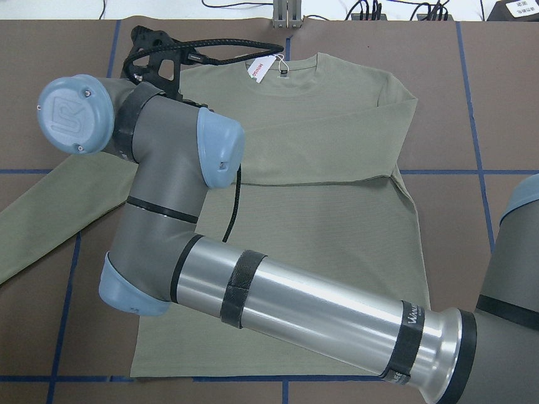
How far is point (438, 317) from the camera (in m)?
0.413
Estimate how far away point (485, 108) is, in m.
0.956
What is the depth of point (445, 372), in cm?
38.5
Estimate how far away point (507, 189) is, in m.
0.892
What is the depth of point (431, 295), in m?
0.807
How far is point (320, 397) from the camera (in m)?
0.746
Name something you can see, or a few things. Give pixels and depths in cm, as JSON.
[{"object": "olive green long-sleeve shirt", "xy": [322, 180], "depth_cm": 88.8}, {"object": "aluminium frame post", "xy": [287, 14], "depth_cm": 99.0}]
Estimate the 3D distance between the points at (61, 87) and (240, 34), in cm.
69.4
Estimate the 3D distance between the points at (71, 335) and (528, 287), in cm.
73.8
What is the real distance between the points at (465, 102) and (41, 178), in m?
0.917
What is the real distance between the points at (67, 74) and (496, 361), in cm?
102.2
